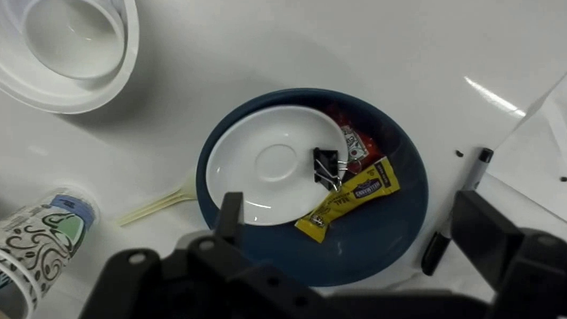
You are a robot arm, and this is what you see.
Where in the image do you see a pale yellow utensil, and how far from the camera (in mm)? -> 157,206, 399mm
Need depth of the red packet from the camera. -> approximately 321mm
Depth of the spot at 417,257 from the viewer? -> approximately 382mm
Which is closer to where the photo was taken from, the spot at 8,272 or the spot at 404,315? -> the spot at 404,315
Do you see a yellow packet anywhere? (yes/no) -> yes
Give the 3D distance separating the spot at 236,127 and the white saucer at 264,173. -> approximately 62mm
